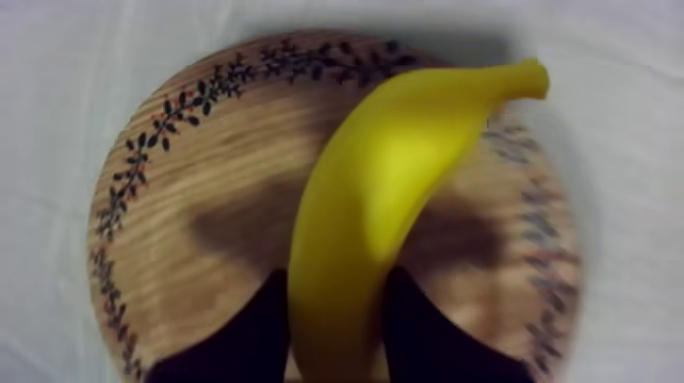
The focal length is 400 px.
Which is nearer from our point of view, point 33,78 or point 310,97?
point 310,97

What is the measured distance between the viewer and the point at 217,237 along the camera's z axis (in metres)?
0.212

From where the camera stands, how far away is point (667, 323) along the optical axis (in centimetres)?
18.9

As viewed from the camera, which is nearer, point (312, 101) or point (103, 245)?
point (312, 101)

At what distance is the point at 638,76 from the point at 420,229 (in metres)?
0.156

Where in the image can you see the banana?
(387, 195)

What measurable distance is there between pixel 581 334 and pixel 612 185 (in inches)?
3.51

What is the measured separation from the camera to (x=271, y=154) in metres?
0.201

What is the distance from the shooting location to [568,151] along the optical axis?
0.613ft

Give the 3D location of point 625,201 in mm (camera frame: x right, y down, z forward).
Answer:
(154, 5, 186)

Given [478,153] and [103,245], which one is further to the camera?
[103,245]

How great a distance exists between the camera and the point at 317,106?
19.4cm

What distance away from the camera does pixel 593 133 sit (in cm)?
18.4

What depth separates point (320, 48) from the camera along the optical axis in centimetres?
18.7

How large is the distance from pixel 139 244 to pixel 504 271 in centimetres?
21.1

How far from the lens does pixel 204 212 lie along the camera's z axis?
21.1 cm

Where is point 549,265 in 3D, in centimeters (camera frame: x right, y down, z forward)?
(10.2, 3.8, 18.6)

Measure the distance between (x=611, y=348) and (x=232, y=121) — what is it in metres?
0.262
